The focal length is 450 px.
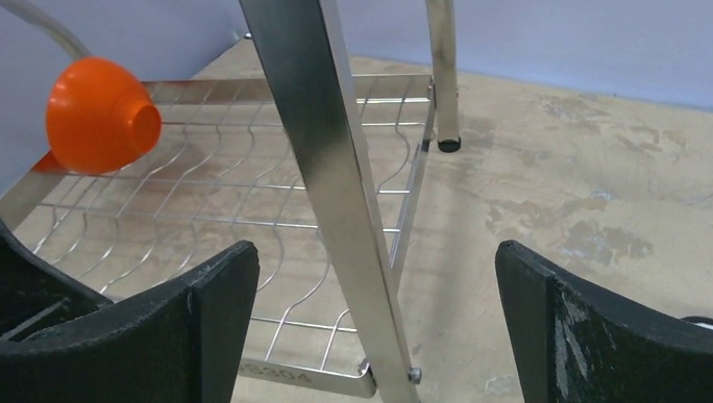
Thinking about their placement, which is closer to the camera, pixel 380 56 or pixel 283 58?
pixel 283 58

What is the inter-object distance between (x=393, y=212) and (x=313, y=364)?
14.9cm

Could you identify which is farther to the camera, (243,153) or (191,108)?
(191,108)

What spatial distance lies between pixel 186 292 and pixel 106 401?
3.2 cm

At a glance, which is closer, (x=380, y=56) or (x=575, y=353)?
(x=575, y=353)

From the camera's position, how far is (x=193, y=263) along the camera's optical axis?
41.4 cm

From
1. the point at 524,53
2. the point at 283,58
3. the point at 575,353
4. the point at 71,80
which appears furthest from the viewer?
the point at 524,53

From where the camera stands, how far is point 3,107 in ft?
1.731

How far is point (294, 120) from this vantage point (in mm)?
123

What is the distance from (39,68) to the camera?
1.794ft

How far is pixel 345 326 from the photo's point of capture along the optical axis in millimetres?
340

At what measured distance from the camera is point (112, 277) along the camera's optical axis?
1.391ft

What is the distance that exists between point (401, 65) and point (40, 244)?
449 millimetres

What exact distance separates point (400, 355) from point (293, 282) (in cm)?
17.9

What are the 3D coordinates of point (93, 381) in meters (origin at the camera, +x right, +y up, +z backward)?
(-0.038, -0.026, -0.067)

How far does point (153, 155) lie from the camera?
1.777 feet

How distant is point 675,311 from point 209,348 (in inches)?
12.38

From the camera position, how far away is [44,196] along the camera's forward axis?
1.499 feet

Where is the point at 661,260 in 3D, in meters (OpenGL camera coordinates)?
(0.226, -0.044, -0.320)

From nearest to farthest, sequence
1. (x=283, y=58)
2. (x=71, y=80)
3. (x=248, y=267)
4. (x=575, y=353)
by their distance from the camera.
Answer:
(x=575, y=353), (x=283, y=58), (x=248, y=267), (x=71, y=80)

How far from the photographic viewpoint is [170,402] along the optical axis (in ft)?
0.297

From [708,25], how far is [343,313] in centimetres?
41.5

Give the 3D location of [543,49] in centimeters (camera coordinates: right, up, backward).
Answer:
(20.7, 16.8, -48.8)
